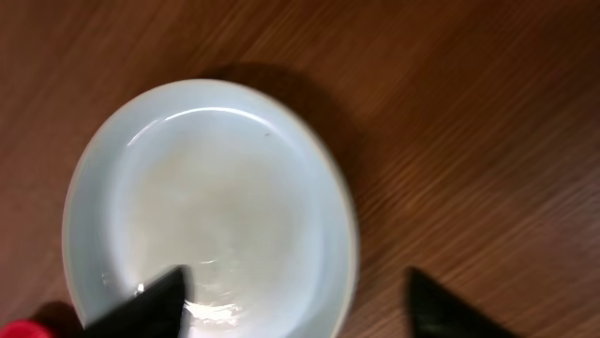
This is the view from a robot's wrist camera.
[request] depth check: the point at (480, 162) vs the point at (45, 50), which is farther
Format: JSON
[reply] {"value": "point at (45, 50)"}
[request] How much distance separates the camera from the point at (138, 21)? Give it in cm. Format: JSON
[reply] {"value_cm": 21.7}
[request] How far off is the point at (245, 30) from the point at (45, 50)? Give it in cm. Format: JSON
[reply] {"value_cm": 18.4}
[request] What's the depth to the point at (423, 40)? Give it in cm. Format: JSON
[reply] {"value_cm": 15.7}
